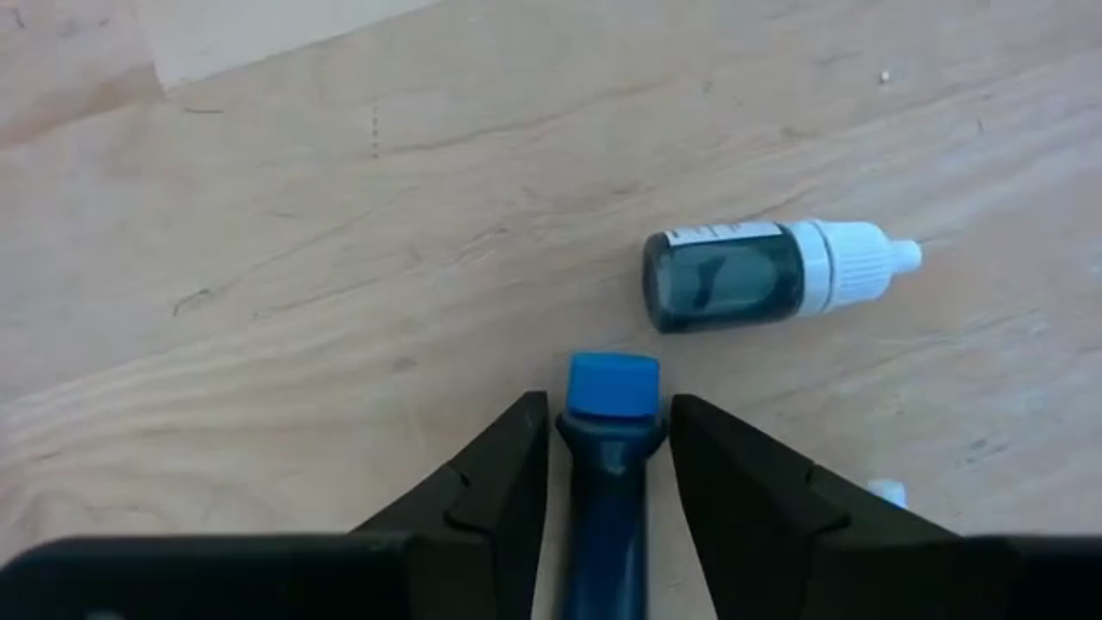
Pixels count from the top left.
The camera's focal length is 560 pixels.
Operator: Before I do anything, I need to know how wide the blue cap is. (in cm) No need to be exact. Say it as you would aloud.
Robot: one centimetre
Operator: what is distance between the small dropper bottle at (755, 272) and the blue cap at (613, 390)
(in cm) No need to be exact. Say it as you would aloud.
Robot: three centimetres
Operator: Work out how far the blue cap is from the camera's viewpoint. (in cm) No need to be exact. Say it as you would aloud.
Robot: ten centimetres
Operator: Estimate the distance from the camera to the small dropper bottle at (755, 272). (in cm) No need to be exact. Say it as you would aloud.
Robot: nine centimetres
